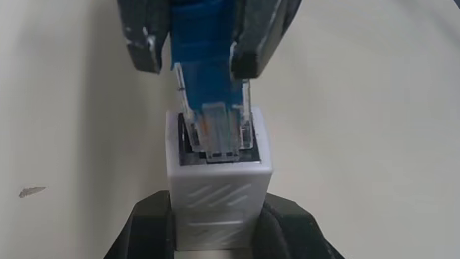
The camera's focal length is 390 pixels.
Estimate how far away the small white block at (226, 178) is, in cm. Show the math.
Physical size ≈ 2.0 cm
Endpoints: (168, 182), (270, 176)
Size in pixels = √((270 − 168)² + (182 − 176)²) = 102 px
Depth = focal length × physical size ÷ size in pixels = 390 × 2.0 ÷ 102 = 7.6 cm
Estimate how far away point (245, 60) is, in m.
0.056
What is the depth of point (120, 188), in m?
0.107
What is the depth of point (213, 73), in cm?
6.5
